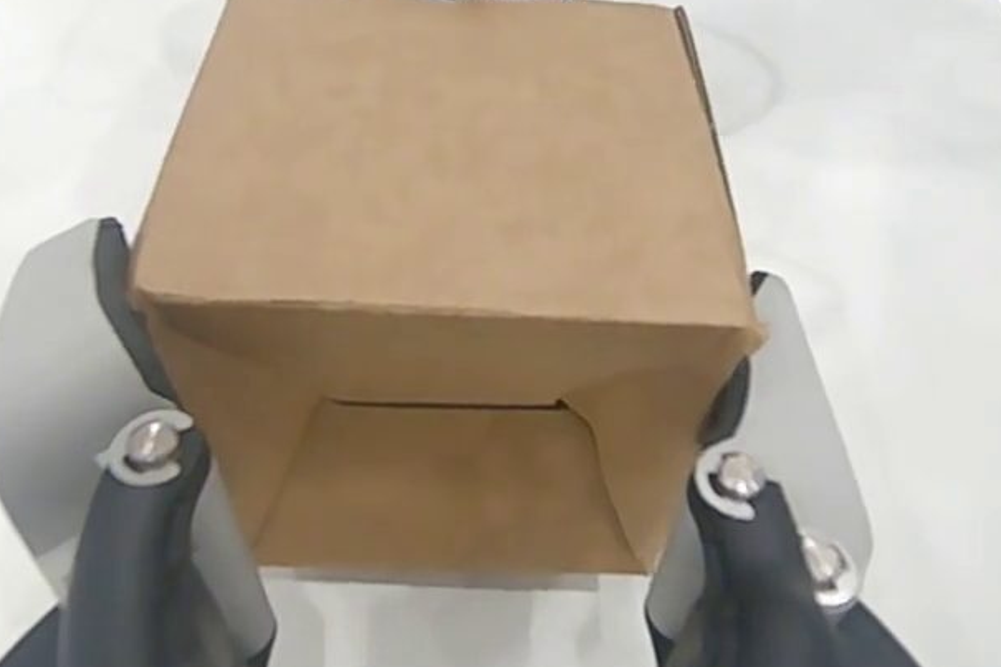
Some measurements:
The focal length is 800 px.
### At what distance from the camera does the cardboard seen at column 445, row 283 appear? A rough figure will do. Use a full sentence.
Relative to the camera, the cardboard seen at column 445, row 283 sits at a depth of 0.10 meters.

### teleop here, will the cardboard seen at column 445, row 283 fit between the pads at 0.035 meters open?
no

